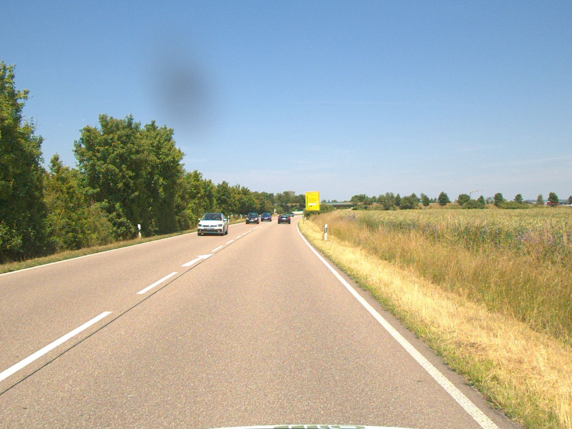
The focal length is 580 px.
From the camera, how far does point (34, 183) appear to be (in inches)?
793

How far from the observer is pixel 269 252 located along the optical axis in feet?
73.0

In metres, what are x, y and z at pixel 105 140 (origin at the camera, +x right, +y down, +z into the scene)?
(-9.79, -3.83, 31.43)

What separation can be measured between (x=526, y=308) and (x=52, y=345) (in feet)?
23.7

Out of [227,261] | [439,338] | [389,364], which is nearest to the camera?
[389,364]

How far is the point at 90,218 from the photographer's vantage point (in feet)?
96.4

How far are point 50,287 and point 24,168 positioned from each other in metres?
9.46

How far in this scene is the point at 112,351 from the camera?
21.0 feet

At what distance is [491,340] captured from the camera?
22.9 feet

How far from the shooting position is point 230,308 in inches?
366

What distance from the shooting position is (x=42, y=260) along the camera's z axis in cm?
1783

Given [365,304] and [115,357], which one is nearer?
[115,357]

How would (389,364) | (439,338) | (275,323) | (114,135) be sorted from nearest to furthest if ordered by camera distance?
(389,364), (439,338), (275,323), (114,135)

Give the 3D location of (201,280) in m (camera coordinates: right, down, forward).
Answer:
(-1.92, 1.43, 13.08)

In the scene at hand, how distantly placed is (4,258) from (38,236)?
232 cm

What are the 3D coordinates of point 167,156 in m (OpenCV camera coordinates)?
(-7.88, -3.68, 38.34)

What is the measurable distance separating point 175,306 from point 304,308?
2.09 meters

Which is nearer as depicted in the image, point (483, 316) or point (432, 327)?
point (432, 327)

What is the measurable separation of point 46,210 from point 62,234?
1.55m

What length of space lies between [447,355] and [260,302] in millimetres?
4260

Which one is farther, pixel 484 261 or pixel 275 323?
pixel 484 261

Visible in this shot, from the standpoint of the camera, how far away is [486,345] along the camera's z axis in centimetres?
659

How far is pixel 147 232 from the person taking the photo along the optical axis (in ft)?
121
